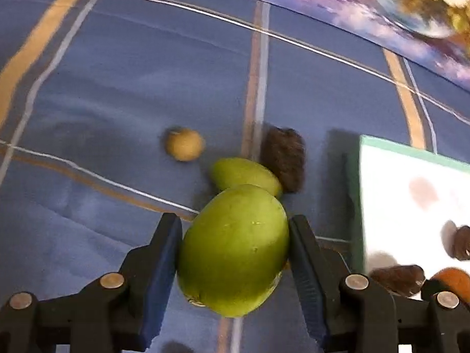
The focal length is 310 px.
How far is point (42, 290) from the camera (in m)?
0.169
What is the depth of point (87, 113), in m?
0.242
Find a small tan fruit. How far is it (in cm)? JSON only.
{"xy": [184, 144], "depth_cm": 23.7}
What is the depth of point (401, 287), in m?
0.214
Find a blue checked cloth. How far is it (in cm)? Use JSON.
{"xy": [46, 137], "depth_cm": 22.3}
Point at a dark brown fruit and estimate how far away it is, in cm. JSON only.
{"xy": [282, 159], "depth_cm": 24.7}
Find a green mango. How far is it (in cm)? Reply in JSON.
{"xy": [232, 249], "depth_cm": 9.4}
